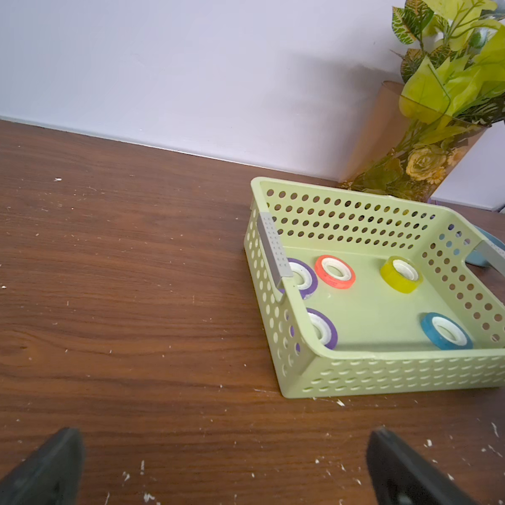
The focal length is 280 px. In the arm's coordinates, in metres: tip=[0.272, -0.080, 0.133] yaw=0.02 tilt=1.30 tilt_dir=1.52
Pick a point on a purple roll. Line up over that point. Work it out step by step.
Purple roll: at (300, 267)
Spot straight below the gripper: below the image
Gap right in the image ≈ 0.119 m
Gap up in the image ≈ 0.217 m
Image right, in the arm's axes = (cos(yaw), sin(yaw)) = (cos(0.02), sin(0.02)) = (1.000, 0.020)
Image up, in the arm's axes = (-sin(yaw), cos(yaw)) = (-0.020, 1.000)
Move = gap right * image right + gap up * image up = 0.119 * (1.000, 0.020) + 0.217 * (-0.020, 1.000) = (0.115, 0.219) m
Target = tip + move = (0.272, -0.080) + (0.115, 0.219) = (0.387, 0.139) m
Distance to move = sqrt(0.115^2 + 0.219^2) = 0.247 m
Lined up before moving (within 0.02 m)? 0.247 >= 0.02, so no
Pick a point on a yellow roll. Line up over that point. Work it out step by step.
Yellow roll: at (401, 274)
Spot straight below the gripper: below the image
Gap right in the image ≈ 0.260 m
Gap up in the image ≈ 0.230 m
Image right, in the arm's axes = (cos(yaw), sin(yaw)) = (cos(0.02), sin(0.02)) = (1.000, 0.020)
Image up, in the arm's axes = (-sin(yaw), cos(yaw)) = (-0.020, 1.000)
Move = gap right * image right + gap up * image up = 0.260 * (1.000, 0.020) + 0.230 * (-0.020, 1.000) = (0.255, 0.235) m
Target = tip + move = (0.272, -0.080) + (0.255, 0.235) = (0.527, 0.155) m
Distance to move = sqrt(0.255^2 + 0.235^2) = 0.347 m
Lined up before moving (within 0.02 m)? 0.347 >= 0.02, so no
